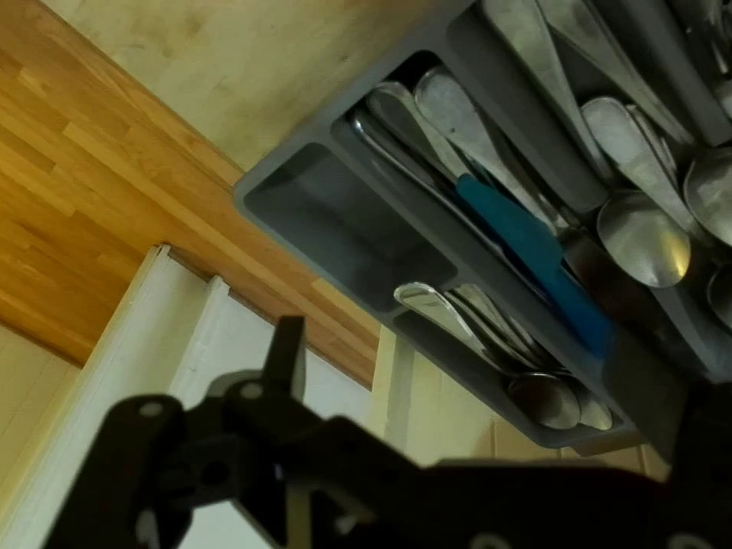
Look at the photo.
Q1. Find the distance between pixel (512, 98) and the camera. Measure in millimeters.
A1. Its depth is about 244 mm.

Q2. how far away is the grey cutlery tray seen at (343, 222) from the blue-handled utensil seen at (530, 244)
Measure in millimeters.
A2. I'd say 108 mm.

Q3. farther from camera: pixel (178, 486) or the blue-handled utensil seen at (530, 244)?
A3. I'd go with the blue-handled utensil seen at (530, 244).

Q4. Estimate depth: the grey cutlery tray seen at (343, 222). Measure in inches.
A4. The grey cutlery tray seen at (343, 222) sits about 13.2 in away.

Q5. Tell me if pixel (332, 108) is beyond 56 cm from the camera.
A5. No

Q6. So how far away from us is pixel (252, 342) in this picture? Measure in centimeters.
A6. Looks like 177.2 cm.

